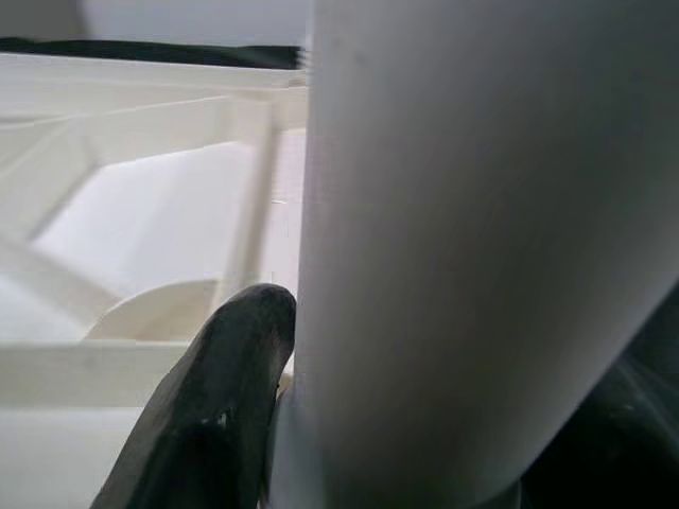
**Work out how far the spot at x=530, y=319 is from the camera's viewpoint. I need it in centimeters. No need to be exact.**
5 cm.

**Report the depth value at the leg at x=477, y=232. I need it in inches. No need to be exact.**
2 in.

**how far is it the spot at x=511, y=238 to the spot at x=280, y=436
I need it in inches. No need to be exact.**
2 in.

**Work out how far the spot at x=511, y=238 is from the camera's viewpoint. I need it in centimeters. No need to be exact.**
5 cm.

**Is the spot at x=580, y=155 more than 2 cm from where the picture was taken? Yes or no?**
Yes.

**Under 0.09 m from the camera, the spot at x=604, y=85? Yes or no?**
Yes.

